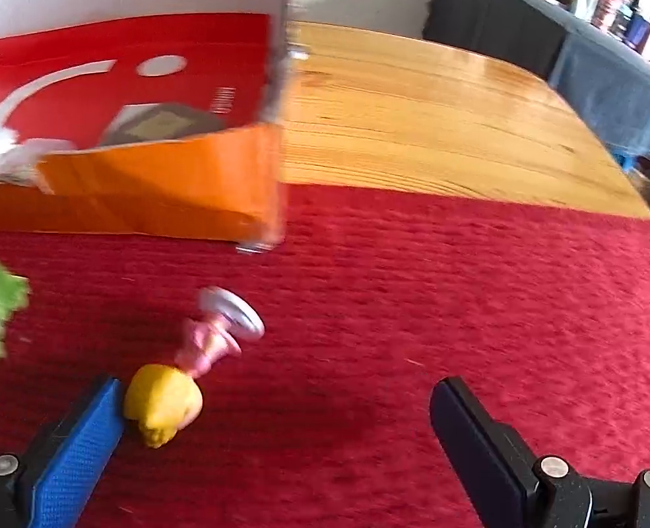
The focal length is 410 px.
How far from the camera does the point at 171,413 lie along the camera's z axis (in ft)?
0.344

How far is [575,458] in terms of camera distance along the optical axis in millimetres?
128

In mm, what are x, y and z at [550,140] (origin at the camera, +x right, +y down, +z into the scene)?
(207, -111, 316)

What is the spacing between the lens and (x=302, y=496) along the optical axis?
0.113 meters

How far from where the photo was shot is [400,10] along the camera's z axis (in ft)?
3.332

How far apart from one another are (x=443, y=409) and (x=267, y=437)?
57 mm

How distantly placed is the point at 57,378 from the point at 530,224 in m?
0.251

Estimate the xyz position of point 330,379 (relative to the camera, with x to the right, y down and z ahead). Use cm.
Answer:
(0.2, 4.1, 14.2)

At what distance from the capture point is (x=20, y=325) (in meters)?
0.126

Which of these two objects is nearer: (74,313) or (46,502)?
(46,502)

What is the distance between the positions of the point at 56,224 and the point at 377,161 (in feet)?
0.588

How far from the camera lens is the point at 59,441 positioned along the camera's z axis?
0.228 feet

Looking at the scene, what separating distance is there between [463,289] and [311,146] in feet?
0.400

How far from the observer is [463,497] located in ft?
0.385

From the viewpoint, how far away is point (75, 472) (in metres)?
0.070

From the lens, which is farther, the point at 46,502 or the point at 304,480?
the point at 304,480

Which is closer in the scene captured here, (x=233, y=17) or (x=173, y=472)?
(x=173, y=472)

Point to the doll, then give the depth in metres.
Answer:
[175,395], 0.107 metres
